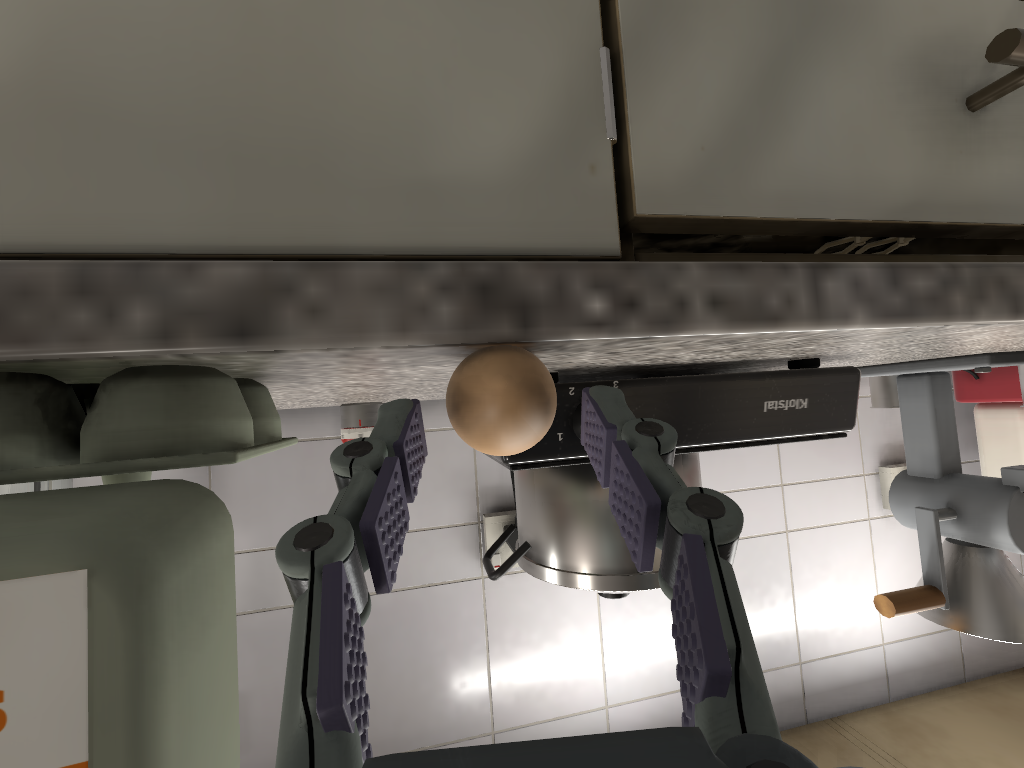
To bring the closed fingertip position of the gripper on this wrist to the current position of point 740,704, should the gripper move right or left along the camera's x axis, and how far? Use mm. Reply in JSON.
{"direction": "right", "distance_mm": 36}

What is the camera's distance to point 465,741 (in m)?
0.70

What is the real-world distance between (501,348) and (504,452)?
0.04 m

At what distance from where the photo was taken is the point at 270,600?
2.163 ft

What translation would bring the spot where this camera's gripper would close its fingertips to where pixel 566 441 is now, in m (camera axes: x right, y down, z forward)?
(0.039, 0.019, 0.156)

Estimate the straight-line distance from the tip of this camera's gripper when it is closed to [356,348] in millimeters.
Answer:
58

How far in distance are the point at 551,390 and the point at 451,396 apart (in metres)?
0.04

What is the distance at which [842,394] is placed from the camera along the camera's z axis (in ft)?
1.11

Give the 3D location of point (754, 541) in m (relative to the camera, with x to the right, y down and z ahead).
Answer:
(0.465, 0.302, 0.835)

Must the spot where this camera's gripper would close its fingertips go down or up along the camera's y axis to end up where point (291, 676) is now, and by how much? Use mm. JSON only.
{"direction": "down", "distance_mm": 28}

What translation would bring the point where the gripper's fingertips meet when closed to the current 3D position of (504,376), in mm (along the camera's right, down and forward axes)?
(0, -22, -2)

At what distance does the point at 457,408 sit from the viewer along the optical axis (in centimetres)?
14.6

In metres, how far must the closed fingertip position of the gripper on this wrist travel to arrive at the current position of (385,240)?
0.09

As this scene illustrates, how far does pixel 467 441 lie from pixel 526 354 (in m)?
0.04

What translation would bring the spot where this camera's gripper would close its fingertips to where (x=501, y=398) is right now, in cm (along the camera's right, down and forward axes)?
(-0.1, -1.5, -0.3)

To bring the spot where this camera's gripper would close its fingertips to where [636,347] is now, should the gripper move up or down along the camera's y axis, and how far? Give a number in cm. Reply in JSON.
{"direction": "up", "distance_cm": 3.6}

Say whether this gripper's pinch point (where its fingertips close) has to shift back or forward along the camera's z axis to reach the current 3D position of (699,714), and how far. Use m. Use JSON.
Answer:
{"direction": "back", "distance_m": 0.073}

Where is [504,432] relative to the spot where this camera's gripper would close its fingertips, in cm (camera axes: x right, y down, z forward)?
(0.0, -0.4, 0.4)

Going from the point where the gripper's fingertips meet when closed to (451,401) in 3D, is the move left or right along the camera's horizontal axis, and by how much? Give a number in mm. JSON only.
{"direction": "left", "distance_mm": 19}

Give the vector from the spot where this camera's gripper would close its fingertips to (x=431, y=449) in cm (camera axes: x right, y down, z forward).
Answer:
(-13.1, 8.9, 58.4)
